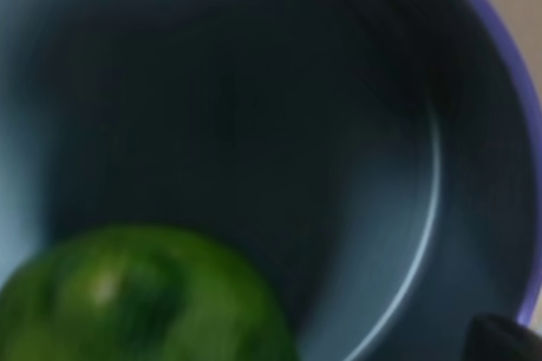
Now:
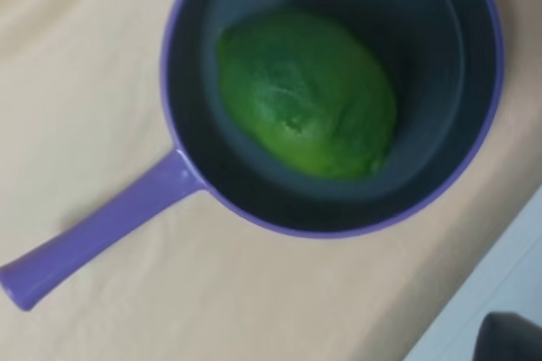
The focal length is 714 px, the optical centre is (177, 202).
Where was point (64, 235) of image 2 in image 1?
out of view
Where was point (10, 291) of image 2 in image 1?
out of view
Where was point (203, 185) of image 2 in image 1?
out of view
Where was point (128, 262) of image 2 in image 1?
out of view
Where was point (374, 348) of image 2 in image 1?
out of view
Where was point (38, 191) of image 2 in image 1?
out of view
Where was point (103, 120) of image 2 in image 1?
out of view
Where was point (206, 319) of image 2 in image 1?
out of view
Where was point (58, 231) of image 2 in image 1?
out of view
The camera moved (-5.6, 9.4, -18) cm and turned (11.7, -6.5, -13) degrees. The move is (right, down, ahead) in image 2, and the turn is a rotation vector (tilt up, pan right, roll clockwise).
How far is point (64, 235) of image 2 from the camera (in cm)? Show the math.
Same point in image 1: out of view, so can't triangulate
Depth by eye ≈ 31.9 cm
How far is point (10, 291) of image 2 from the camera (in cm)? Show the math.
Same point in image 1: out of view, so can't triangulate
Depth by eye ≈ 31.4 cm
